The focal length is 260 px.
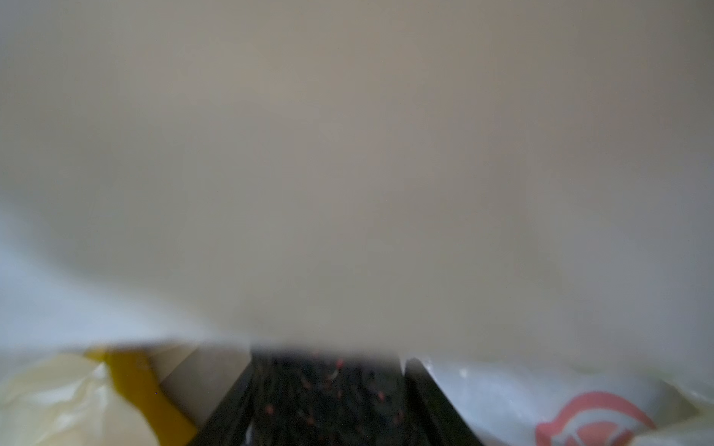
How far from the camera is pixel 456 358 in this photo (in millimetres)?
118

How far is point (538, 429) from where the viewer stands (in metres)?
0.130

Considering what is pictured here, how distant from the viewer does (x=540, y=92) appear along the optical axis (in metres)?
0.107

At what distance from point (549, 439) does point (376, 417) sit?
123 mm

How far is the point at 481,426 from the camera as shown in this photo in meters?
0.126

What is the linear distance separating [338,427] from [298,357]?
0.059 feet

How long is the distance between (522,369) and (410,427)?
0.090m

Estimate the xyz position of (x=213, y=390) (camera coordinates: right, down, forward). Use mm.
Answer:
(-63, 69, 108)

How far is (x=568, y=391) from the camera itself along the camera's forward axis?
0.129 m

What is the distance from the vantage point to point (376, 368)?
69 millimetres

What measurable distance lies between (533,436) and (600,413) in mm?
35

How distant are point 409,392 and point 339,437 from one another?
0.071 ft

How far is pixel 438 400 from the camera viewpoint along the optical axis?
0.068 m

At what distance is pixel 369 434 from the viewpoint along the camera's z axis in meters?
0.063

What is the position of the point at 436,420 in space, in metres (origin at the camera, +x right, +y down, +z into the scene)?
(0.019, 0.044, 0.062)

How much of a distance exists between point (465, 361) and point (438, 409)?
0.210 feet

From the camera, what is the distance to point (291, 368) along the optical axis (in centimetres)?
6.5

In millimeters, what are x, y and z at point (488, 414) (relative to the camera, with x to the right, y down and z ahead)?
(62, 85, 126)
